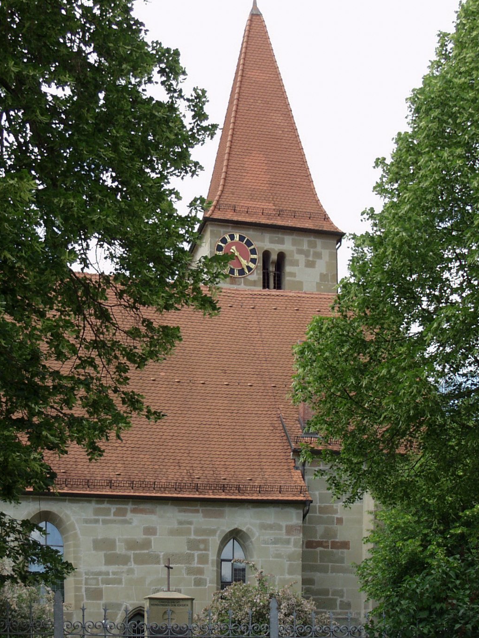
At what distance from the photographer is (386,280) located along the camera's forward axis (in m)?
13.9

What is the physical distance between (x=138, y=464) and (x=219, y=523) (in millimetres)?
1743

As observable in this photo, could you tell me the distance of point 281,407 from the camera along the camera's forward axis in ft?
66.8

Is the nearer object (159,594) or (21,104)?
(21,104)

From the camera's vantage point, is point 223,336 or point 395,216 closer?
point 395,216

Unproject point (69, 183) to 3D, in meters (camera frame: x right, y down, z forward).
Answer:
(-1.52, -1.21, 9.52)

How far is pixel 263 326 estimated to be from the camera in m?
22.4

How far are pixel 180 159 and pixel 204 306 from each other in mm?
1451

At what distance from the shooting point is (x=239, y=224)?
2911 centimetres

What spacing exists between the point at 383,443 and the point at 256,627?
3.06m

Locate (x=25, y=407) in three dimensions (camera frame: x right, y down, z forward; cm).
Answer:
(-187, 77, 938)

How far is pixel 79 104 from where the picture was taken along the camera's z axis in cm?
963

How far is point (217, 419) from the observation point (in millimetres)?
19701

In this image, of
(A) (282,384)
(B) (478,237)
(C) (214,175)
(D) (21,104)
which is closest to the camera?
(D) (21,104)

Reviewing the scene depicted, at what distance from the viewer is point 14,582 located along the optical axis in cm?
977

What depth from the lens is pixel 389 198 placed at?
1477cm

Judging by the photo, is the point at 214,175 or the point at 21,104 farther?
the point at 214,175

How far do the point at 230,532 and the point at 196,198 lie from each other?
977 cm

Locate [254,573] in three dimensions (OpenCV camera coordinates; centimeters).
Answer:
(25, 428, 1812)

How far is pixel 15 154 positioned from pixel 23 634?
15.2 ft

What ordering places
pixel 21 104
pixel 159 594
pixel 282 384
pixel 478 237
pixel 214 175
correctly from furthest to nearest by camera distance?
pixel 214 175 > pixel 282 384 > pixel 159 594 > pixel 478 237 > pixel 21 104

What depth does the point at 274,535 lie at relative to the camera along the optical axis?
18.7 metres

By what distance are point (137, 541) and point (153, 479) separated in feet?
3.52
